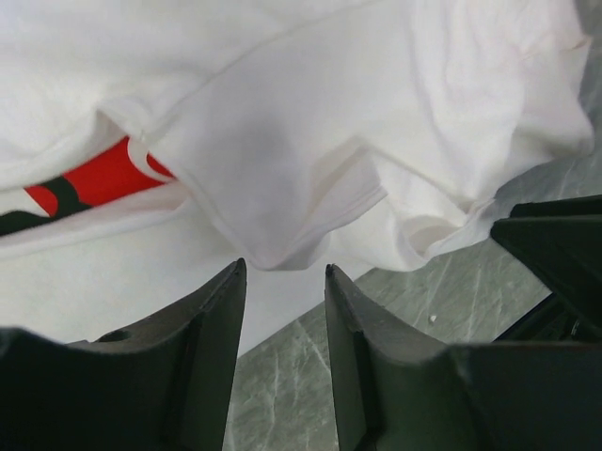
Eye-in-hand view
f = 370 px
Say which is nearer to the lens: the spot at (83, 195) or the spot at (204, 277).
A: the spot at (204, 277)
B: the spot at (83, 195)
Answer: B: the spot at (83, 195)
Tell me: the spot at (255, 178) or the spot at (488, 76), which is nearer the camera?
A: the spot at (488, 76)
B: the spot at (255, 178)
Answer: B: the spot at (255, 178)
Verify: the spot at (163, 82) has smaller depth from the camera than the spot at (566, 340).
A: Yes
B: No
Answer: A: Yes
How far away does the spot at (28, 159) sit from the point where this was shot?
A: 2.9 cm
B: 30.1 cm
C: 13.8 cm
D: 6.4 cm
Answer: C: 13.8 cm
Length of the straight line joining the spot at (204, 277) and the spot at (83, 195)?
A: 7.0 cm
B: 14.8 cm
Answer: A: 7.0 cm
